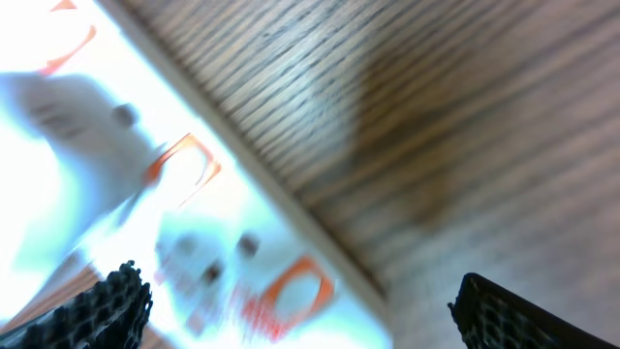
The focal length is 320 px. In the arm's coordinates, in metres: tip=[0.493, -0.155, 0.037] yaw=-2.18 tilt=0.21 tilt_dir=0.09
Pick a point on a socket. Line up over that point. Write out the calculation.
Socket: at (184, 167)
Where the gripper would land: (310, 271)
Gap right in the image: about -0.039 m
Gap up in the image: about 0.035 m
Image right, in the arm's axes = (cos(yaw), sin(yaw)) = (cos(-2.18), sin(-2.18)) = (-0.572, -0.820)
Image up, in the arm's axes = (-sin(yaw), cos(yaw)) = (0.820, -0.572)
Move = gap right * image right + gap up * image up = -0.039 * (-0.572, -0.820) + 0.035 * (0.820, -0.572) = (0.051, 0.012) m
New position = tip + move = (0.493, -0.155) + (0.051, 0.012) = (0.544, -0.143) m
Length of the move = sqrt(0.051^2 + 0.012^2) = 0.052 m
Lined up before moving (within 0.02 m)? 0.052 >= 0.02, so no
